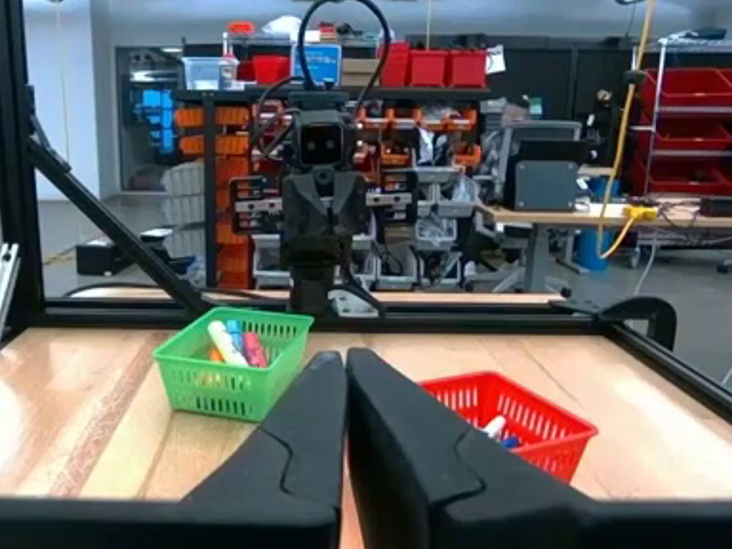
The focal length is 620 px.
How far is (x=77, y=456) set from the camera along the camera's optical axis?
1.478 feet

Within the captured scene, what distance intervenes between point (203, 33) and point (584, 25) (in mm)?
2880

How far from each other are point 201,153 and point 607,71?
258.4cm

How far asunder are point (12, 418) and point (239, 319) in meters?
0.228

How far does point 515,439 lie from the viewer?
0.496 m

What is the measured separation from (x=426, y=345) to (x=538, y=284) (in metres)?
2.088

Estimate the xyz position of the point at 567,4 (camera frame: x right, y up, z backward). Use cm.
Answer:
(146.4, 199.9, -479.9)

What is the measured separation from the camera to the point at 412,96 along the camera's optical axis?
7.061 feet

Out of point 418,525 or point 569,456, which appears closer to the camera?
point 418,525

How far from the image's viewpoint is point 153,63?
4651mm

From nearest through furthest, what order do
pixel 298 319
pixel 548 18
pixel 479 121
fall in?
pixel 298 319 < pixel 479 121 < pixel 548 18

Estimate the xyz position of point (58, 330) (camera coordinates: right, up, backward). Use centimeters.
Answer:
(-36.8, -6.8, -69.7)

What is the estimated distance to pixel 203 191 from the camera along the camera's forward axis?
2588 mm

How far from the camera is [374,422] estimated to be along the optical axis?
0.081 meters

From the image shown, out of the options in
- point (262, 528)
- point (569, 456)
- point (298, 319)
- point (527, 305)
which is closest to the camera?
point (262, 528)

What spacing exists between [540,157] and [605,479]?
6.378 feet

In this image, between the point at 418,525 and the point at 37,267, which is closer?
the point at 418,525

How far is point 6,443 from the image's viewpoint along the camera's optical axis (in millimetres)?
459

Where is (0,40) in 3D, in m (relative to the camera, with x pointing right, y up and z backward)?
(-0.401, 0.258, -0.626)

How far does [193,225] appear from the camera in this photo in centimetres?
264.6

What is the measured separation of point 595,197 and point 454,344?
1979 mm

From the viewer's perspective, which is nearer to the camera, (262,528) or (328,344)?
(262,528)

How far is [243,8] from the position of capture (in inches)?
184.04
